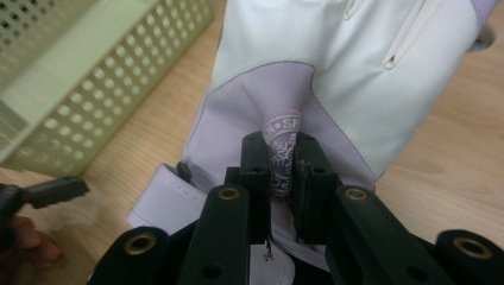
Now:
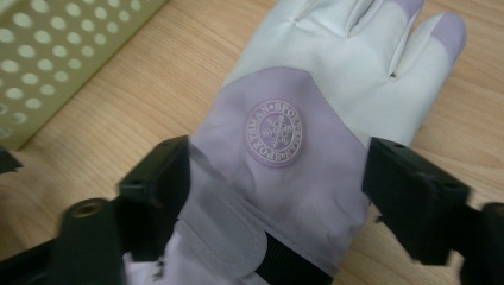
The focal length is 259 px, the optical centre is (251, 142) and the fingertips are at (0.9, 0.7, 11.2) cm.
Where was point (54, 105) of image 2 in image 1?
[101, 142]
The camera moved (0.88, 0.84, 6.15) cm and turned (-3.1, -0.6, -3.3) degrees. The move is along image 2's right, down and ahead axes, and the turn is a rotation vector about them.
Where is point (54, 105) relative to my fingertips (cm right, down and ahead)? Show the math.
Same point in image 1: (101, 142)
Lens distortion: small
With the camera's turn undone = (101, 142) rotated by (3.1, 0.6, 3.3) degrees = (105, 119)
Disparity in x = 105 − 54 = 51 px
Pixels from centre = 105 − 251 = -146 px
Depth = (focal length × move right − pixels from centre × move ahead) ÷ disparity = (259 × 0.88 − (-146) × 6.15) ÷ 51 = (227.92 − (-897.9)) ÷ 51 = 1125.82 ÷ 51 = 22.1 cm
Right of the camera ≈ -17.0 cm
Down from the camera ≈ -3.2 cm
Offset = (right, down, depth) − fingertips = (-17.0, -3.2, 22.1) − (0.9, 0.7, 11.2) = (-17.9, -3.9, 10.9) cm
Would closing now pinch that exact spot? no
